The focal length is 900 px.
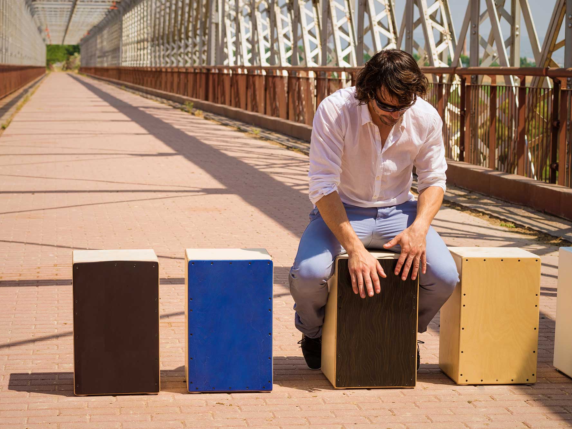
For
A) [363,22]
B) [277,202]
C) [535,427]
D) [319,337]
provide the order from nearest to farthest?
[535,427] < [319,337] < [277,202] < [363,22]

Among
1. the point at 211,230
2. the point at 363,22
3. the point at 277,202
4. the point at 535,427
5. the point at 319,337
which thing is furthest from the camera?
the point at 363,22

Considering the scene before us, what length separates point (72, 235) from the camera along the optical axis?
25.8 feet

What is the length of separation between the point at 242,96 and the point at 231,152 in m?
10.5

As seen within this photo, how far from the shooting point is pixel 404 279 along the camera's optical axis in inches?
156

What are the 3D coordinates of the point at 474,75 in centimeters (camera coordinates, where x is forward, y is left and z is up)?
(1138, -238, 176)

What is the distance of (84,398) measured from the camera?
12.7 feet

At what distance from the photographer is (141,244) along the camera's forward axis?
743 cm

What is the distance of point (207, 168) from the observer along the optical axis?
13204 millimetres

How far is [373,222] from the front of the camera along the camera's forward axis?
13.8 feet

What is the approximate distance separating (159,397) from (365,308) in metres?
0.99

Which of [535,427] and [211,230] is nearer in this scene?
[535,427]

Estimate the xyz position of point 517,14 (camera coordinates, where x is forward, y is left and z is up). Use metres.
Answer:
(11.12, -2.85, 2.47)

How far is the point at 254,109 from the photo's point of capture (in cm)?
2426

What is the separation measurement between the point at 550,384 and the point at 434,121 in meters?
1.34

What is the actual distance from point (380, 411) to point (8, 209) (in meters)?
6.46

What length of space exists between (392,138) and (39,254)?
3.85 m

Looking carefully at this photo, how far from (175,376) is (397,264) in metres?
1.17

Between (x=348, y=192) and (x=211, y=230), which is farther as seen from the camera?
(x=211, y=230)

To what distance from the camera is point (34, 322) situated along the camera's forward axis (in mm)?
5073

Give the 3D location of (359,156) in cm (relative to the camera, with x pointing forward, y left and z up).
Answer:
(417, -34, 27)

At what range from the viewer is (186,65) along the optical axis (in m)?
39.8

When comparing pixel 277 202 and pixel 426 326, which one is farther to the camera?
pixel 277 202
